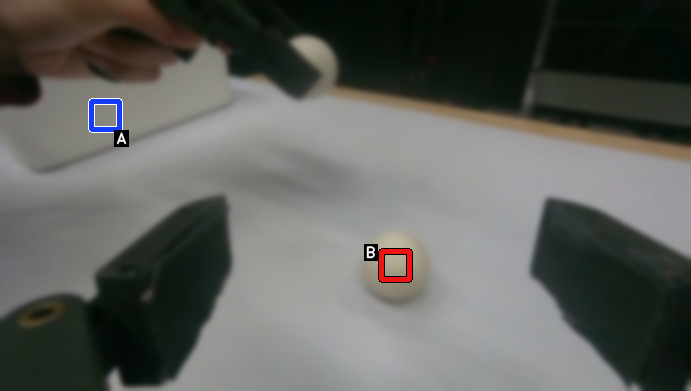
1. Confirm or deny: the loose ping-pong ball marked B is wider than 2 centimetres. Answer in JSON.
{"value": true}
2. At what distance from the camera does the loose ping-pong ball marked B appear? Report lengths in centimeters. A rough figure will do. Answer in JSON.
{"value_cm": 19}
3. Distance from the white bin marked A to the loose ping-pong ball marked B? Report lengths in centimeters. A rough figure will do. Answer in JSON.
{"value_cm": 38}
